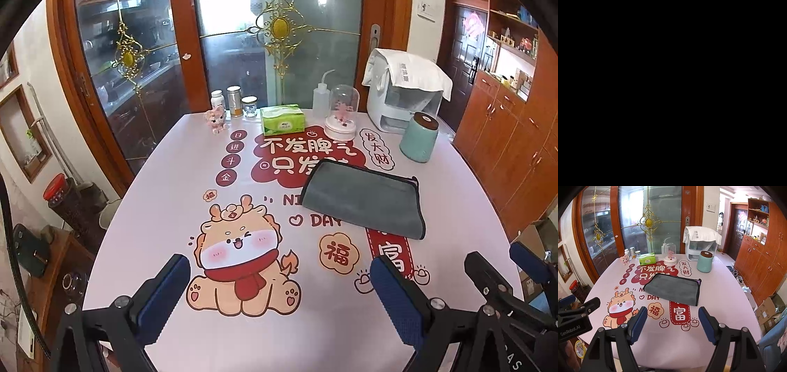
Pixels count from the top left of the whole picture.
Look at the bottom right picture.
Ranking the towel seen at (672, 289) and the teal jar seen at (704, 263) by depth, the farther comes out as the teal jar.
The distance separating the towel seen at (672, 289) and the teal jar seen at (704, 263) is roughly 11 in.
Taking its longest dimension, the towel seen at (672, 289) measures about 12 in.
